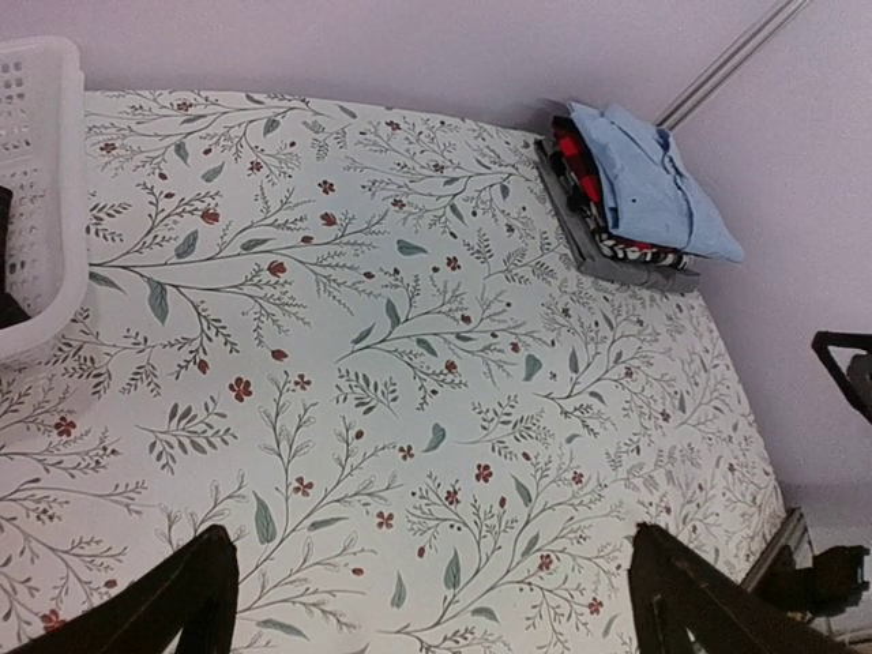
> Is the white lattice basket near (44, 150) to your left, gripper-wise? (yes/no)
yes
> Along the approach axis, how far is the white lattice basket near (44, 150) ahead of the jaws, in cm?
Estimated 24.5 cm.
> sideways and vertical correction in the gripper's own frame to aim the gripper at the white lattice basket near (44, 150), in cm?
Move the gripper 32.3 cm to the left and 9.7 cm up.
